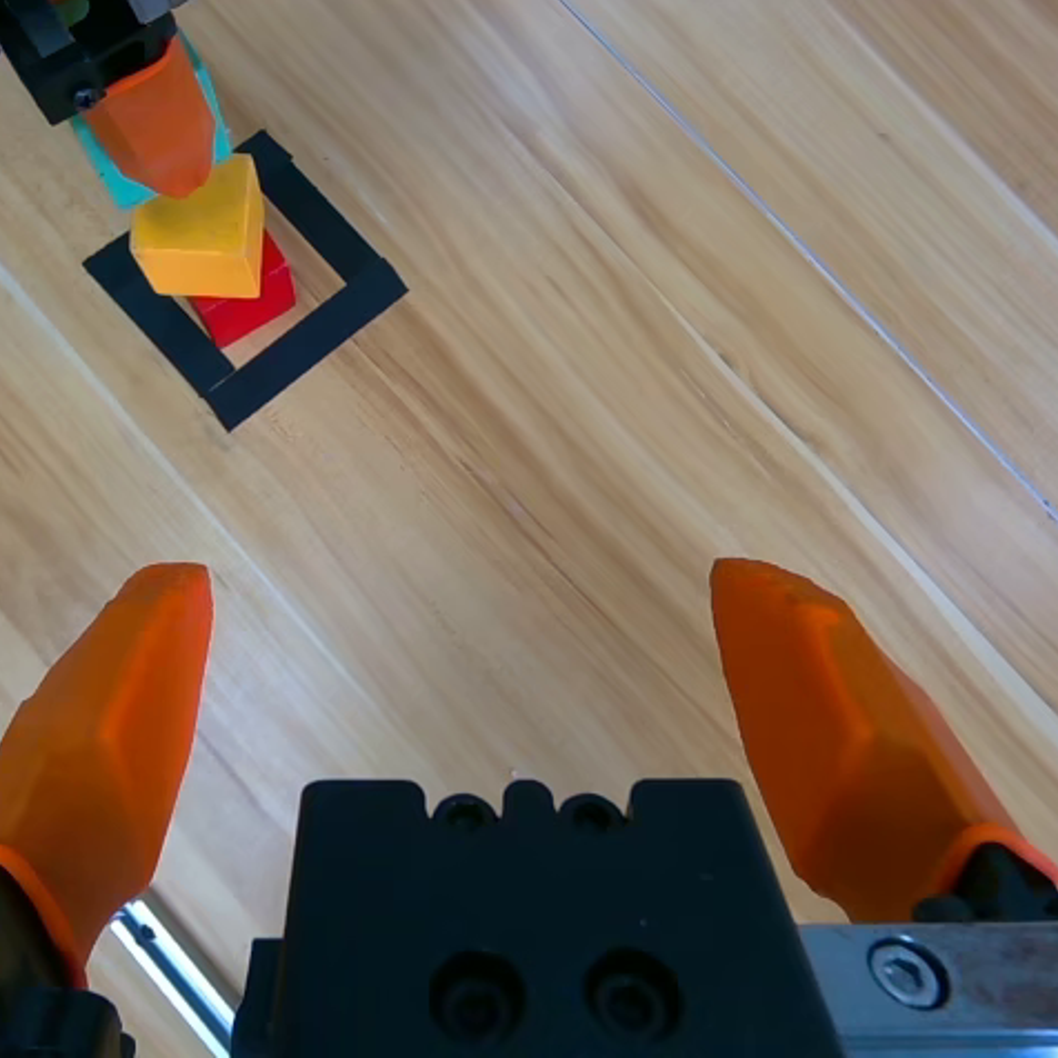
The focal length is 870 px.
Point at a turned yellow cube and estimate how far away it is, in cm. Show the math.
Position in the image: (198, 241)
Endpoints: (132, 225), (263, 225)
Span in pixels = 263 - 132 = 131 px
Physical span ~ 4.6 cm
Depth = focal length * physical span / span in pixels = 870 * 4.6 / 131 = 30.5 cm
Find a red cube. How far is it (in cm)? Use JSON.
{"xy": [230, 318], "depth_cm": 36.9}
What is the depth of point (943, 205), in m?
0.41
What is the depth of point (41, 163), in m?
0.39
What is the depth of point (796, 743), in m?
0.11
